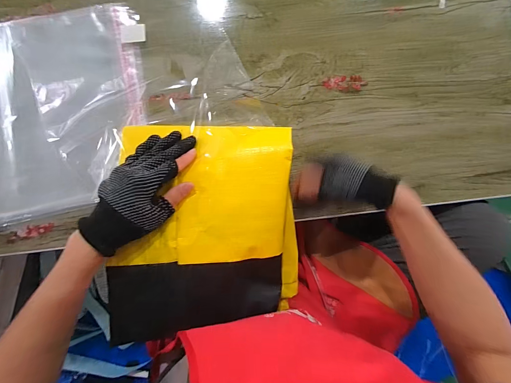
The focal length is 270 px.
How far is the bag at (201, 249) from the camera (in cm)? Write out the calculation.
Edges: (168, 125), (168, 337)
True size ~ 27.7 cm
Size in the image = 337 - 125 = 212 px
Depth = focal length * true size / size in the image = 270 * 27.7 / 212 = 35.3 cm
